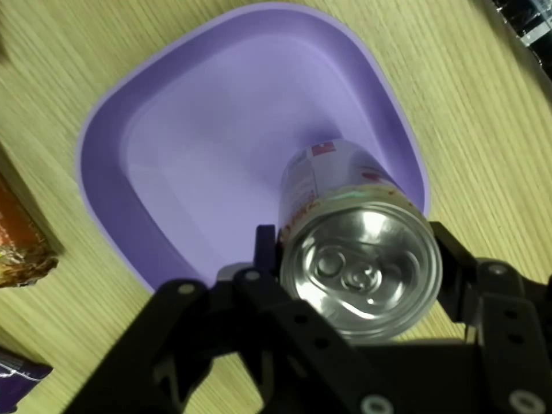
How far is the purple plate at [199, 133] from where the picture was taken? Approx. 0.258 meters
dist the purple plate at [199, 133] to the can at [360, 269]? Approx. 0.157 meters
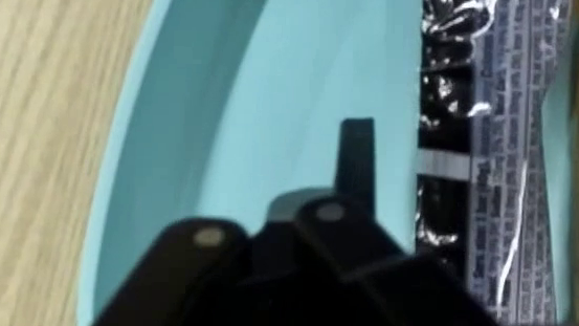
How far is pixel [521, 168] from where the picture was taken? Approx. 0.181 meters
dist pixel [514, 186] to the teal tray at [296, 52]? Approx. 0.067 meters
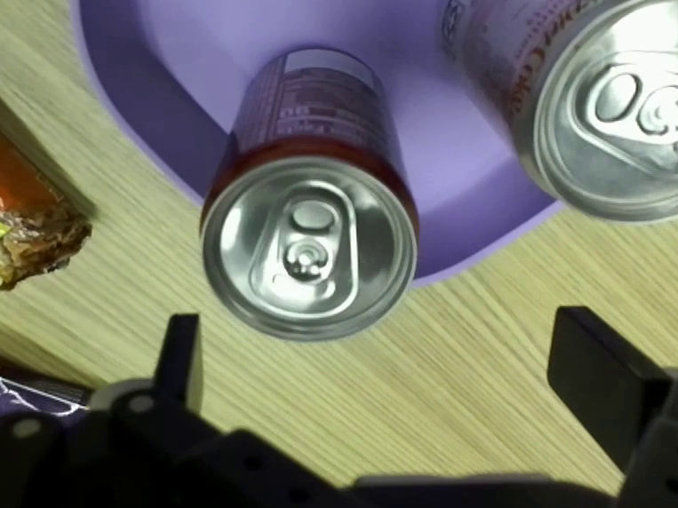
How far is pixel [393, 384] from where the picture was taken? Approx. 0.325 meters
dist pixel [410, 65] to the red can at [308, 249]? Approx. 0.122 meters
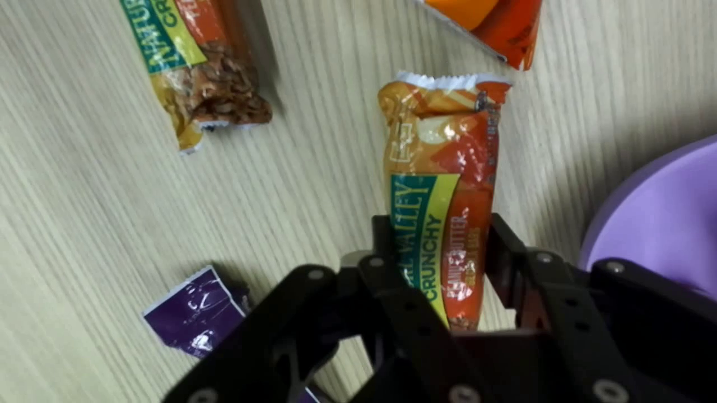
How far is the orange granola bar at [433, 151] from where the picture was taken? Approx. 0.146 meters
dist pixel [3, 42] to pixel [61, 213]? Approx. 0.084 meters
